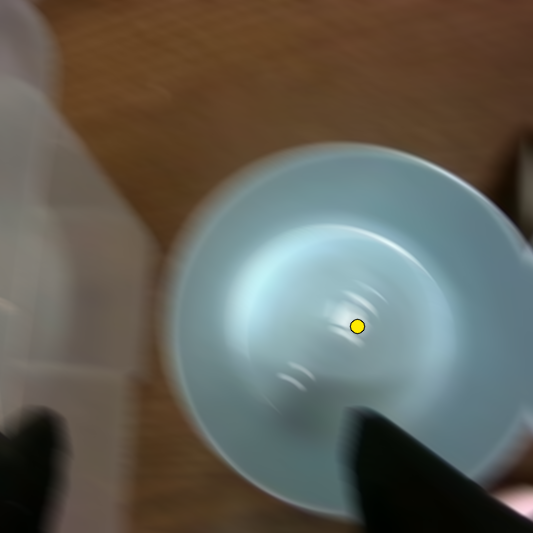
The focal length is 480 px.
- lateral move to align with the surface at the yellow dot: 6.6 centimetres right
